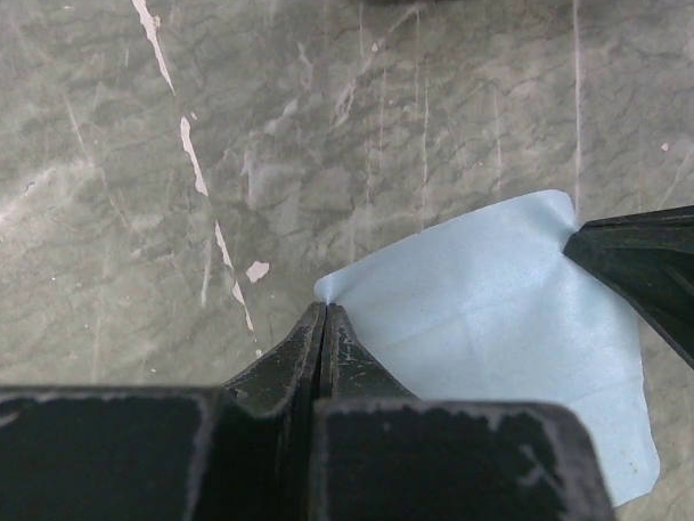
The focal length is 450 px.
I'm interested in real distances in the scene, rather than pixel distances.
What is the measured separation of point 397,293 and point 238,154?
0.263 ft

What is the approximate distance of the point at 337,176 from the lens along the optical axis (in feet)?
0.581

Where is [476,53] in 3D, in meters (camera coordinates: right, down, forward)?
(0.058, -0.092, 0.198)

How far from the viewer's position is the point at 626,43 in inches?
8.53

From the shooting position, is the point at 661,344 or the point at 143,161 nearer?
the point at 143,161

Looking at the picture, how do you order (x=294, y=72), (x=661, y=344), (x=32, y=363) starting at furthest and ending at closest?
(x=661, y=344) > (x=294, y=72) > (x=32, y=363)

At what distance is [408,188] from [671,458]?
0.167 meters

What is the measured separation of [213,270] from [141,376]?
0.044 m

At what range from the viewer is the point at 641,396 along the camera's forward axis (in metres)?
0.186

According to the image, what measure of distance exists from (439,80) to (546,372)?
12.9 centimetres

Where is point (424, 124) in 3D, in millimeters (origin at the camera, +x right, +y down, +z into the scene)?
(33, -57, 188)

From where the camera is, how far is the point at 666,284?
5.69 inches

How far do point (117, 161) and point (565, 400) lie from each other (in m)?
0.196

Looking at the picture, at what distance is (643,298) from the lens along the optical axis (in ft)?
0.503

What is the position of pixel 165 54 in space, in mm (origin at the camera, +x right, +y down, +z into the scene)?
(-69, -78, 168)

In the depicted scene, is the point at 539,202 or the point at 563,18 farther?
the point at 563,18

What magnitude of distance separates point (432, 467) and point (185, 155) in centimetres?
15.9

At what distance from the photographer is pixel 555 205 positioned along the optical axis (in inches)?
7.02

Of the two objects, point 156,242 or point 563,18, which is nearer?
point 156,242

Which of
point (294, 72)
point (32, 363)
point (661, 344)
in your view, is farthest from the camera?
point (661, 344)

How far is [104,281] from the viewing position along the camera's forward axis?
0.155 meters

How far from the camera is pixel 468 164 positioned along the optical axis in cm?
19.0

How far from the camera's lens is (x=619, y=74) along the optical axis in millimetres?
213
